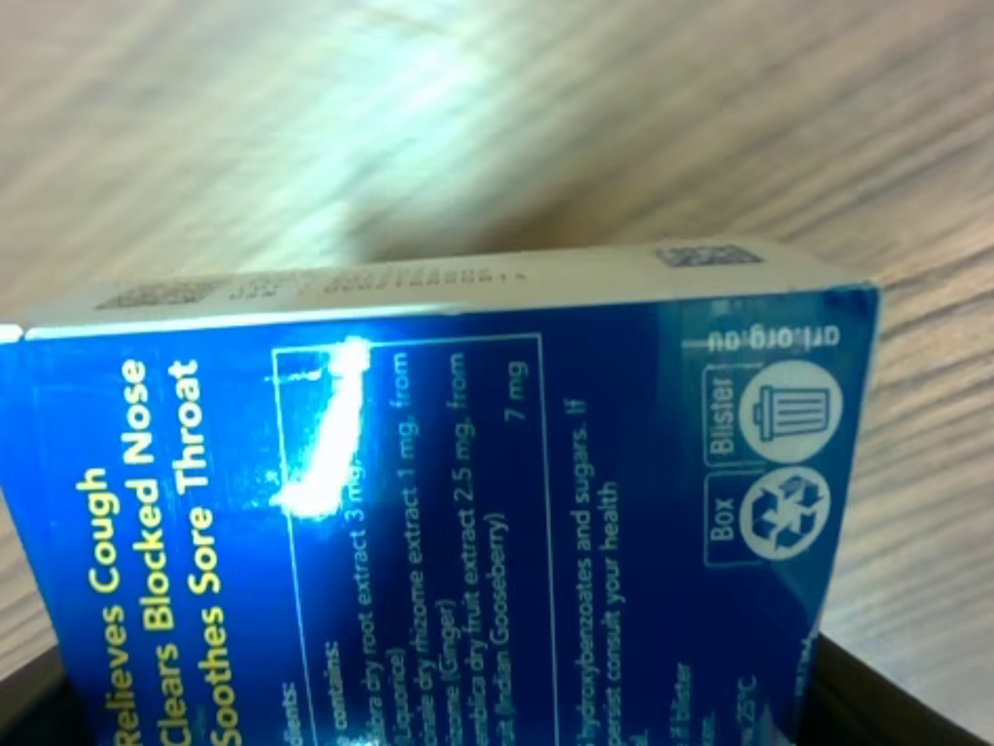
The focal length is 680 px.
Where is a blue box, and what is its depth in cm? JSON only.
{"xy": [427, 499], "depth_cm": 6.0}
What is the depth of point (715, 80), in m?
0.142
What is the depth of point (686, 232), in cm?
15.1
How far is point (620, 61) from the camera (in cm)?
14.3
